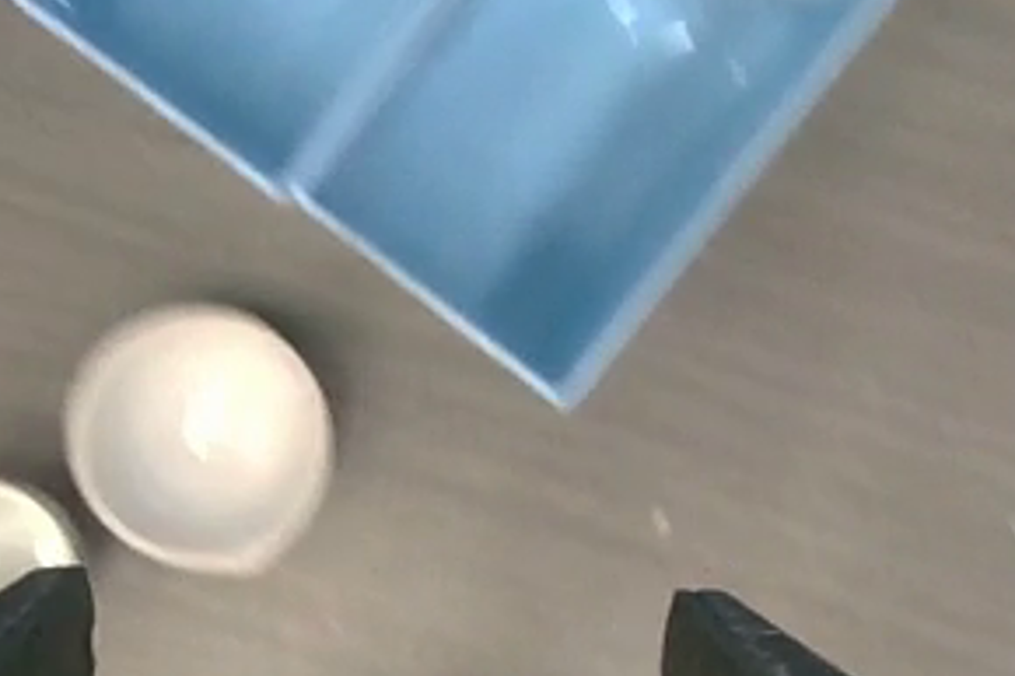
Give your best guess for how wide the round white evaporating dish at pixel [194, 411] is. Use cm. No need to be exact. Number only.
7
